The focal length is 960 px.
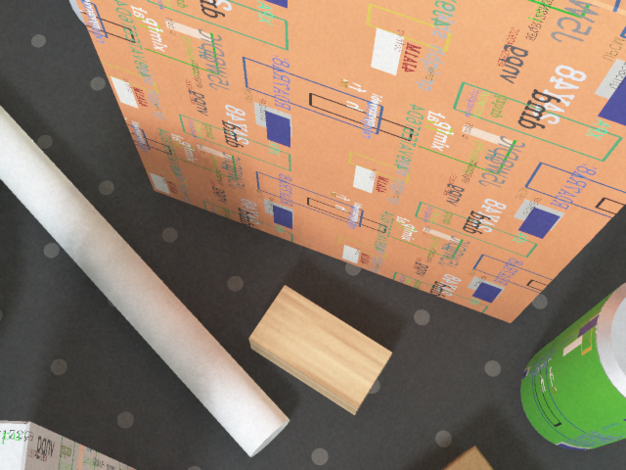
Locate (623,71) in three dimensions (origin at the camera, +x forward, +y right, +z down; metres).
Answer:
(0.244, 0.079, -0.041)

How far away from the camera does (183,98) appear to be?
0.37m

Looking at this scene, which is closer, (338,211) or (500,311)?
(338,211)

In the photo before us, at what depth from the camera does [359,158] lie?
1.179 feet

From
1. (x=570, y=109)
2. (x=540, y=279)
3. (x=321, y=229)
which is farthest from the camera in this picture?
(x=321, y=229)

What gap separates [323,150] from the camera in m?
0.36

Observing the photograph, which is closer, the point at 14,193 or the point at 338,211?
the point at 338,211

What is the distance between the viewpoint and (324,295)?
48.6 cm

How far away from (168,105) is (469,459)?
0.668ft

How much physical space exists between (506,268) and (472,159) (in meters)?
0.10

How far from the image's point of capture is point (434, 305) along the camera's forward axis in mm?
485

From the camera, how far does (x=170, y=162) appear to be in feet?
1.47

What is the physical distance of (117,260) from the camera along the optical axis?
0.46 meters

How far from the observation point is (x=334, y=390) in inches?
17.54

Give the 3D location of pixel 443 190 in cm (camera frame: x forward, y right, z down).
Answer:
(35.8, 4.9, -1.7)

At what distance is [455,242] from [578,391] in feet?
0.26

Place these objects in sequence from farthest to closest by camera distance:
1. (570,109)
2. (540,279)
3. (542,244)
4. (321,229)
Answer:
(321,229) → (540,279) → (542,244) → (570,109)

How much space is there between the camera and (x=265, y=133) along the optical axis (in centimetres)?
37.2

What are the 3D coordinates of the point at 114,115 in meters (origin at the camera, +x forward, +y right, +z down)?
(0.514, -0.106, -0.064)

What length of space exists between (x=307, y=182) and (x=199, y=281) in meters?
0.11

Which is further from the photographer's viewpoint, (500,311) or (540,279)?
(500,311)

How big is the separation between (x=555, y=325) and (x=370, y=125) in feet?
0.66

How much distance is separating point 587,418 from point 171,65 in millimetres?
216
